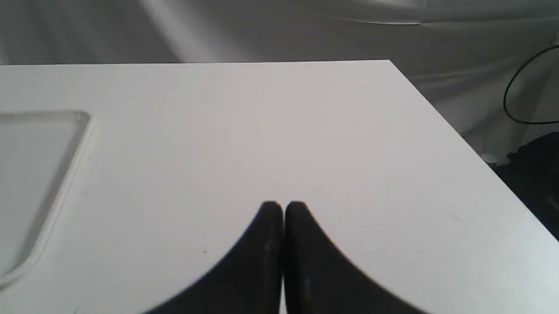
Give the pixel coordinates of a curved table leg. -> The camera can't see the curved table leg from here.
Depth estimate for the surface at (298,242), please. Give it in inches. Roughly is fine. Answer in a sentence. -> The z-distance from the camera to the surface at (298,242) is 4 inches.
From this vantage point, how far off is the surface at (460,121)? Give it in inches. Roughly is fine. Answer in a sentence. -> From the lens, the surface at (460,121) is about 57 inches away.
